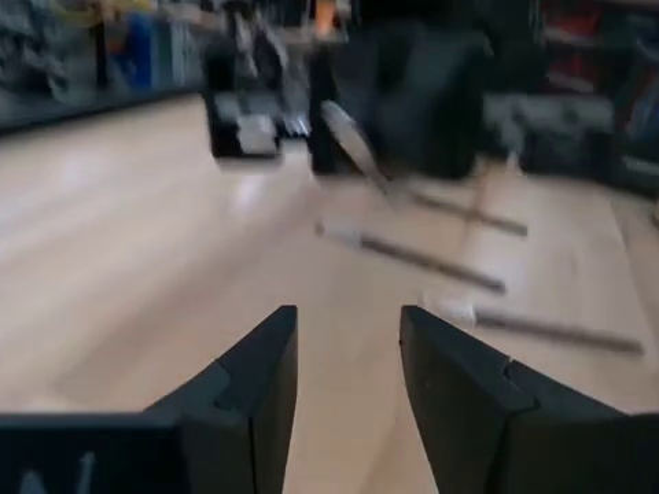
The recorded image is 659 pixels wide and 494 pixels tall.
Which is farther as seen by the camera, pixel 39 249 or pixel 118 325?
pixel 39 249

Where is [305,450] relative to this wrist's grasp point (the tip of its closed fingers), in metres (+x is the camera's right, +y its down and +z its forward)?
(-0.015, 0.062, 0.067)

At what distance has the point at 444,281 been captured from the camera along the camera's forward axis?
303mm

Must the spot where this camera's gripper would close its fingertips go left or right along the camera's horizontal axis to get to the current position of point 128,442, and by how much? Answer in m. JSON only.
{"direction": "left", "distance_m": 0.021}

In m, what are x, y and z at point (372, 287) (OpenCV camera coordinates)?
(0.027, 0.026, 0.284)

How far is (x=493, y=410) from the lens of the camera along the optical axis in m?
0.063

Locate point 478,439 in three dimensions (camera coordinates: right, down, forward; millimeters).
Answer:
(23, 29, 68)

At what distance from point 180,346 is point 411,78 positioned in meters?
0.157

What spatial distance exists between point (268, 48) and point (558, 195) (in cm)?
40.8

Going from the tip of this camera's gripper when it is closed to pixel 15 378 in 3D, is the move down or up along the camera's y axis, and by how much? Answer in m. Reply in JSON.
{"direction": "down", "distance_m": 0.035}

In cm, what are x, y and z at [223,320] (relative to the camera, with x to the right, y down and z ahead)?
(-5.7, 3.9, 23.3)

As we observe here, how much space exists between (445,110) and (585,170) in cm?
47.0

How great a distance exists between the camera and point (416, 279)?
0.301 m

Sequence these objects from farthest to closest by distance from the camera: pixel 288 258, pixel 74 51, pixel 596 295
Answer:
pixel 74 51 > pixel 596 295 > pixel 288 258

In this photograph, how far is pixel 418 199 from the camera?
421mm

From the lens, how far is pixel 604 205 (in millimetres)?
493

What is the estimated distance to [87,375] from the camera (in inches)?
7.38

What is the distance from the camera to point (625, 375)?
252 millimetres

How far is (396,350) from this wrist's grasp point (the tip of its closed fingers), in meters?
0.135

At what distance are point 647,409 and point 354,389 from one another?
153mm

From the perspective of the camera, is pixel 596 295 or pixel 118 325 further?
pixel 596 295

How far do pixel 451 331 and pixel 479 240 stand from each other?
0.296 meters

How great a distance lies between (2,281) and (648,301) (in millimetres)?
420

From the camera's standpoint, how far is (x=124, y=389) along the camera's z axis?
185mm

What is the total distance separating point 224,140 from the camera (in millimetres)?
218

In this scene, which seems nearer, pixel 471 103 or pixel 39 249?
pixel 471 103

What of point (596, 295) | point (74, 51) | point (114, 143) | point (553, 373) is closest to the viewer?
point (553, 373)
